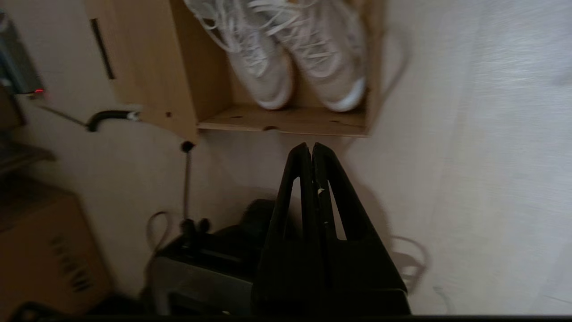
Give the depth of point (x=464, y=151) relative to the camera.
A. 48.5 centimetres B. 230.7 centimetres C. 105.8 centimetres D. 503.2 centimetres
A
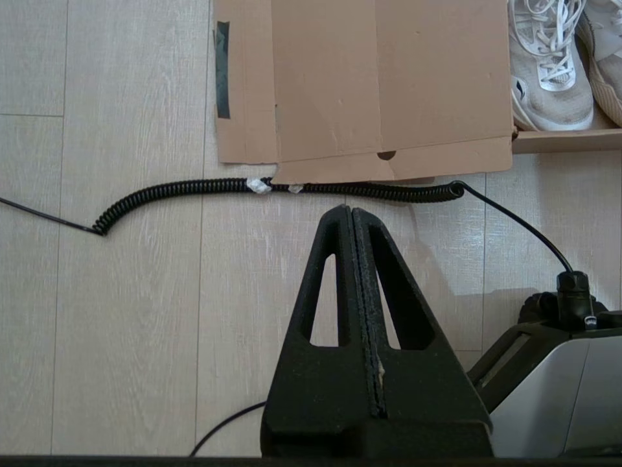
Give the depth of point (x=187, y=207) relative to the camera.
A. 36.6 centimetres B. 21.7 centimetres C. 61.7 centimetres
C
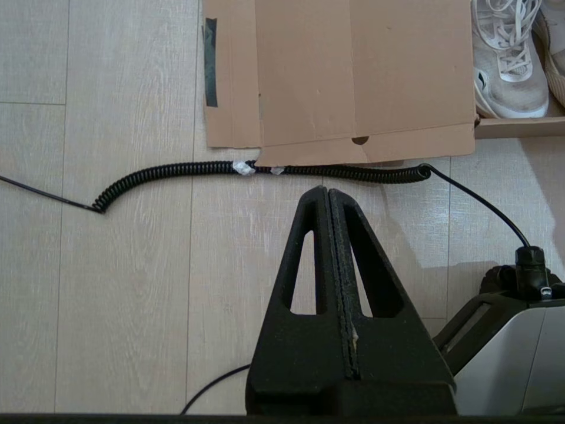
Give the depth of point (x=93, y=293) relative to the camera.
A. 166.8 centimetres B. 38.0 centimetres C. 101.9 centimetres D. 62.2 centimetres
D
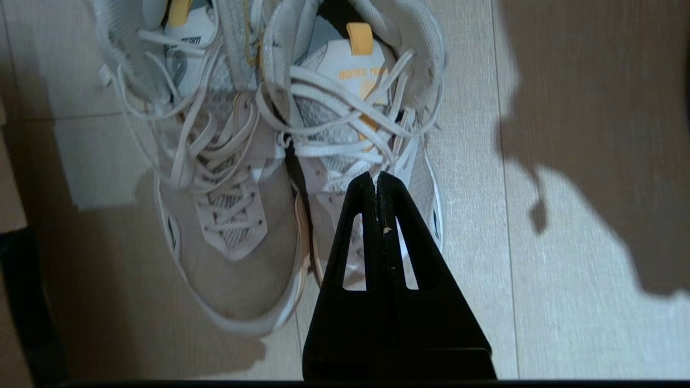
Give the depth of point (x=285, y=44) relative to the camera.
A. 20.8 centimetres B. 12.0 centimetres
A
